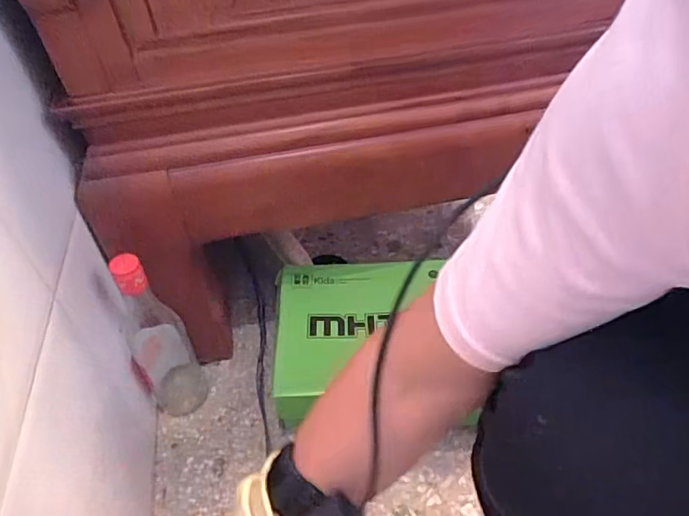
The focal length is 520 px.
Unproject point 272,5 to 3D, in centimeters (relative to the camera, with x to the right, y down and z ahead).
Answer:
(-6.4, -22.3, 45.8)

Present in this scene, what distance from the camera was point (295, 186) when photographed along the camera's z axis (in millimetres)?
567

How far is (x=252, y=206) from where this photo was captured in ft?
1.892

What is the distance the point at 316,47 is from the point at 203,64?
10.6cm

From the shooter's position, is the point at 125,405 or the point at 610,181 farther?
the point at 125,405

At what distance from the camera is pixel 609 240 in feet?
0.620

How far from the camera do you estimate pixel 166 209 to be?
563 millimetres

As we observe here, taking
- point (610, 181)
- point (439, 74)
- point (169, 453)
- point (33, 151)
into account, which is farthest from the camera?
point (169, 453)

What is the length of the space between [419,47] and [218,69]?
195 mm

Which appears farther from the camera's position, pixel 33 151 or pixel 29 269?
pixel 33 151

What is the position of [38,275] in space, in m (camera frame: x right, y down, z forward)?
(-0.253, 0.014, 0.429)

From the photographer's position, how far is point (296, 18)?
1.544 feet

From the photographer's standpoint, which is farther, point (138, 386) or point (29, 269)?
point (138, 386)

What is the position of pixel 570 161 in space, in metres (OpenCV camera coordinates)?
(0.083, -0.035, 0.191)

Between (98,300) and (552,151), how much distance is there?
49.1 centimetres

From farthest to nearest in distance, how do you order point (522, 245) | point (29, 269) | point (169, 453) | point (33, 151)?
point (169, 453), point (33, 151), point (29, 269), point (522, 245)

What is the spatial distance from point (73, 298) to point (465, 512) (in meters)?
0.481

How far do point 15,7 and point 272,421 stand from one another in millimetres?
516

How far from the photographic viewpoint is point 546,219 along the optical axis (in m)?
0.206

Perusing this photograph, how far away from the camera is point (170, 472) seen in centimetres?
63.9

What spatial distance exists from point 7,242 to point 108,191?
14.7 centimetres

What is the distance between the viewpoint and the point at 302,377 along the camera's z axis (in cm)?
60.7

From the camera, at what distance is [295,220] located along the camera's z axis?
1.947 feet
